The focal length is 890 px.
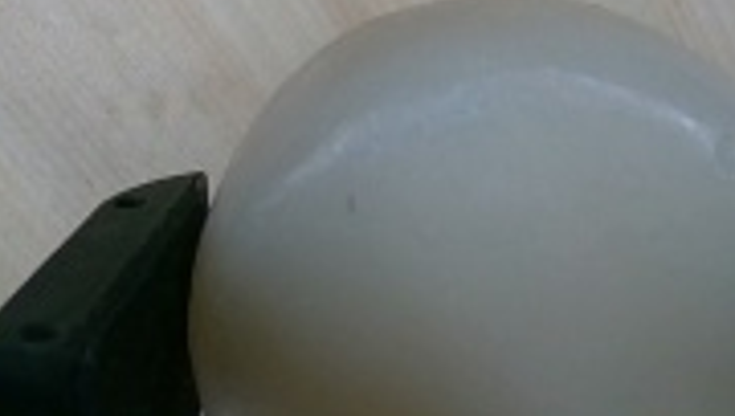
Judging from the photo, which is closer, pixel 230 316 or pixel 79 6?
pixel 230 316

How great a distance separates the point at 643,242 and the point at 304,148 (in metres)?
0.031

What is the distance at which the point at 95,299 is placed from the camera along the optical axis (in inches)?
2.86

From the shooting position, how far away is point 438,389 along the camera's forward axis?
0.082 metres

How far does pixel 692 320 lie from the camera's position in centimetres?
7.8

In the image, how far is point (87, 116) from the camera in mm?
182

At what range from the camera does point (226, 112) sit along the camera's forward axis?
182mm

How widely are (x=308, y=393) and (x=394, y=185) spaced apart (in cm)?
2.2

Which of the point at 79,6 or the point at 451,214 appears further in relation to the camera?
the point at 79,6

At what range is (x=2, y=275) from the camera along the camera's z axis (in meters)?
0.194

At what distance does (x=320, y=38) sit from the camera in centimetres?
17.7

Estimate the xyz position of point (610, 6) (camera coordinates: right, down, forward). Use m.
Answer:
(0.049, -0.041, 0.176)

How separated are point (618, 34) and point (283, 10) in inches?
4.19

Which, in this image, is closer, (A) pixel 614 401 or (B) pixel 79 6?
(A) pixel 614 401

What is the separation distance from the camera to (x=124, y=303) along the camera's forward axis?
0.243ft

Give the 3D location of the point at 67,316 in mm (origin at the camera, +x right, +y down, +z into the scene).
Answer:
(-23, 8, 71)

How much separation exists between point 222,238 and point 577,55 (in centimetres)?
3.6

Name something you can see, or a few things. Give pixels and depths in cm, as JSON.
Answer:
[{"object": "smooth white ball", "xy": [524, 303], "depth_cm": 7.8}]
